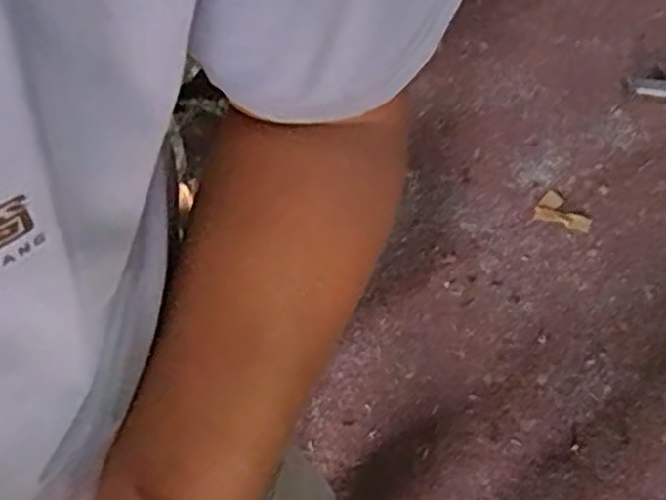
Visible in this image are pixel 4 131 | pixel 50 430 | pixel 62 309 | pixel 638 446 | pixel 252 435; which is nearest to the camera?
pixel 4 131

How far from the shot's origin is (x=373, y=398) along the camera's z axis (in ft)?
4.550

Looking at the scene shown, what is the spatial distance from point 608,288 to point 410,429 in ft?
1.771

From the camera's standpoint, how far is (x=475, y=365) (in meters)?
1.420

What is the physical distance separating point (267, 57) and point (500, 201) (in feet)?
4.584

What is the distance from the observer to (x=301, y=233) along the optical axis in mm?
331

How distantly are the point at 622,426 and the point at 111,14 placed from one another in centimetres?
134.3

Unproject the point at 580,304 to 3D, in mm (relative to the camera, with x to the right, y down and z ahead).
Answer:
(538, 118, 1449)

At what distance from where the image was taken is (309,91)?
299mm

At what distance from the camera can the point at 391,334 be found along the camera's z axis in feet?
4.829

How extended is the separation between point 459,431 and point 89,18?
1263 millimetres

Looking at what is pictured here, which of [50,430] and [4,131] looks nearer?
[4,131]

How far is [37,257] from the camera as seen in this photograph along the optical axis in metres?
0.207

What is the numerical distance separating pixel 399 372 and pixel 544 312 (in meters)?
0.340

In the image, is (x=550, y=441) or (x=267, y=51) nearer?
(x=267, y=51)

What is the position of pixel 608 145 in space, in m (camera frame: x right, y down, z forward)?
(0.718, -0.272, 1.731)

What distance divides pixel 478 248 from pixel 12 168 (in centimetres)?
143.4

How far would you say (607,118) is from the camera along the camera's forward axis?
1700mm

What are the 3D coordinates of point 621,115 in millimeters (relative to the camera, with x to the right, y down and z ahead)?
(724, -338, 1666)

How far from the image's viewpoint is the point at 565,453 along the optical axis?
50.53 inches

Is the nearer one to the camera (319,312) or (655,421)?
(319,312)

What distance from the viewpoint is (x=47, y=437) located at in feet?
0.879

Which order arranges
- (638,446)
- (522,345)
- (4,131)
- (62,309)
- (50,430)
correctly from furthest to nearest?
(522,345) > (638,446) > (50,430) > (62,309) > (4,131)
